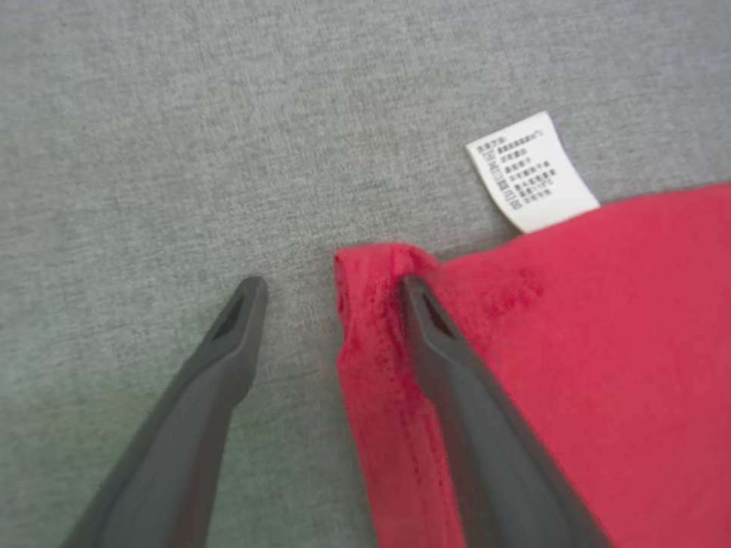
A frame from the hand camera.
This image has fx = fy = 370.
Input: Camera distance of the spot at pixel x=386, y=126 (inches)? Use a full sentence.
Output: In camera coordinates, the spot at pixel x=386, y=126 has a depth of 3.9 inches.
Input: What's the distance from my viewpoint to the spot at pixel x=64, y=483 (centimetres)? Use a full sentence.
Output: Measured from the camera, the spot at pixel x=64, y=483 is 8.8 centimetres away.
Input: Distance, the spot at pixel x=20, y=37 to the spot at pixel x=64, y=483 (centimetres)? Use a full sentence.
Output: Going straight from the spot at pixel x=20, y=37 to the spot at pixel x=64, y=483 covers 12.1 centimetres.
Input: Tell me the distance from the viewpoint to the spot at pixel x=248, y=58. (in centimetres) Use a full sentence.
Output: The distance from the camera to the spot at pixel x=248, y=58 is 9.8 centimetres.
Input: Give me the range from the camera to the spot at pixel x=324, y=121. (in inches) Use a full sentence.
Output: From the viewpoint of this photo, the spot at pixel x=324, y=121 is 3.9 inches away.
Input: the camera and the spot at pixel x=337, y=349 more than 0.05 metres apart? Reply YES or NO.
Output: YES
